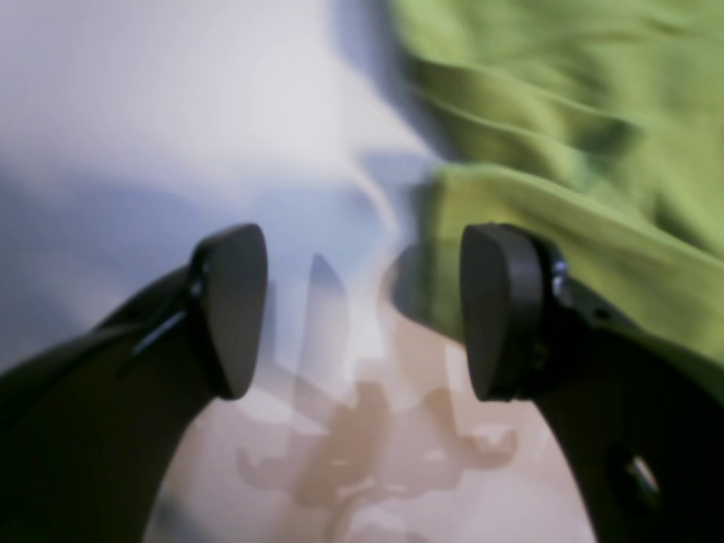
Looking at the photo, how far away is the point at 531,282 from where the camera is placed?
7.7 cm

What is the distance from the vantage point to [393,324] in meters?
0.149

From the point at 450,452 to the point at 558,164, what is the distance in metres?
0.109

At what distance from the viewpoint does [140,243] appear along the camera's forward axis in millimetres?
159

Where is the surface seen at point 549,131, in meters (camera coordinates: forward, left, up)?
(0.133, -0.062, 0.046)

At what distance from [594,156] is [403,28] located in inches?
2.99

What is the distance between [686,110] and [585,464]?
12.2 centimetres

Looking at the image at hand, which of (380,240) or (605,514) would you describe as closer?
(605,514)

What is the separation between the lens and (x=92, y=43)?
151mm

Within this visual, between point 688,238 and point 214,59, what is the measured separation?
0.172 metres

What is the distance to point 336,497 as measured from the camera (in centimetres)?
16.2

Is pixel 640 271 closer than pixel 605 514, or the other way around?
pixel 605 514

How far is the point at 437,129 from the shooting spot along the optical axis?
0.138 metres

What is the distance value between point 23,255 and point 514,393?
7.49 inches

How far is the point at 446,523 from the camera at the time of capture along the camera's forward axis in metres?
0.157

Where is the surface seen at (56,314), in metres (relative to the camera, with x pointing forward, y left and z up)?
(0.168, 0.124, -0.018)

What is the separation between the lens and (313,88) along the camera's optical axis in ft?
0.465

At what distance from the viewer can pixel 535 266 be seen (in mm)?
78

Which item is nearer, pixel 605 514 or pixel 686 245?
pixel 605 514

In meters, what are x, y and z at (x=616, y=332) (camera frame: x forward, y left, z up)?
(0.066, -0.042, -0.010)

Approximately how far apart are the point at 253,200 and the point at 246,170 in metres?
0.011
